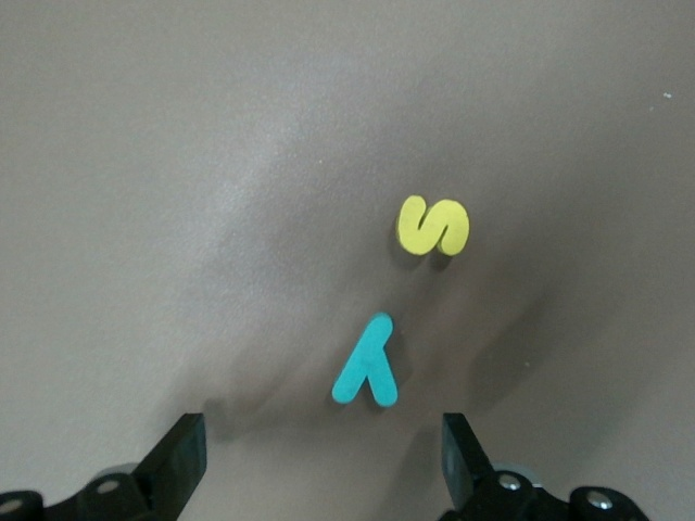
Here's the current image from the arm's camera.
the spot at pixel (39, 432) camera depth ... 16 cm
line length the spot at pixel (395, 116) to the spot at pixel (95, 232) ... 12 cm
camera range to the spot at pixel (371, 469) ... 16 cm
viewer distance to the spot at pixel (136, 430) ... 16 cm
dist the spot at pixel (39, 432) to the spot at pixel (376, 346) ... 13 cm
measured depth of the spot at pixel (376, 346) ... 15 cm
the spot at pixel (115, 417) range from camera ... 16 cm
